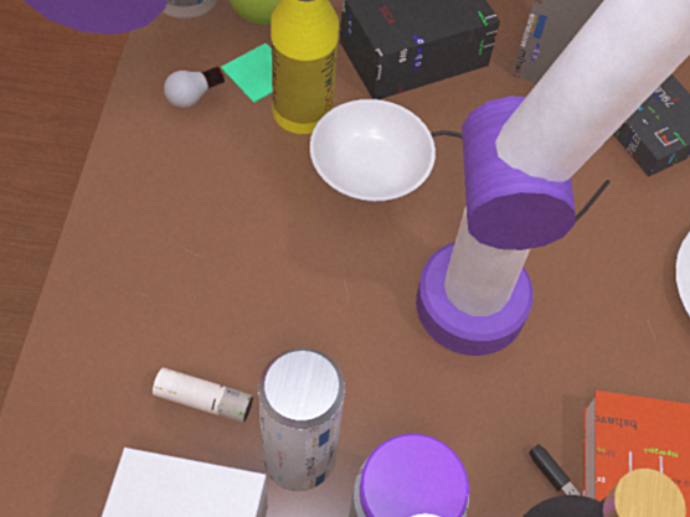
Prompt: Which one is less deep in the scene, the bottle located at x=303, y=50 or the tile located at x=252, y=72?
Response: The bottle.

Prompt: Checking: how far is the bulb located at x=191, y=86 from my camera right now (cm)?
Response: 84 cm.

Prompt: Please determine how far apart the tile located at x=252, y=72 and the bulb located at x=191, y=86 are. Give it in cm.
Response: 7 cm.

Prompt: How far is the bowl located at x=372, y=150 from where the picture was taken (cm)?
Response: 85 cm.

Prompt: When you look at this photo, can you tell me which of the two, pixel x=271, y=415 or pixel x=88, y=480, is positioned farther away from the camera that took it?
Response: Pixel x=88, y=480.

